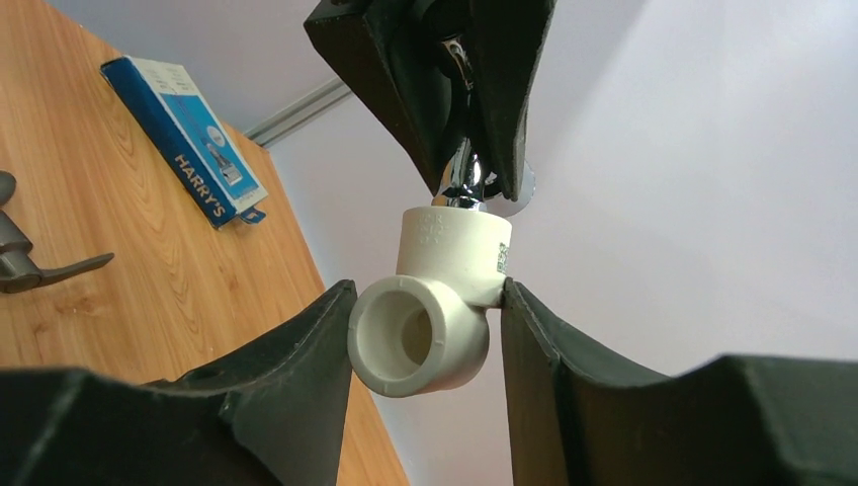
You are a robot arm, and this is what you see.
Panning a tight window horizontally from the blue package toward the white elbow fitting: is that a pan to the right or left? right
Would a line sliding down from the top of the photo reach the white elbow fitting before the blue package? no
Using a heat-style depth colormap where near is light and far is dark, would the blue package or the white elbow fitting be the lighter patch? Answer the white elbow fitting or the blue package. the white elbow fitting
Were the wrist camera rolled upside down about its lens axis, would the white elbow fitting show up to the left or right of the blue package? left
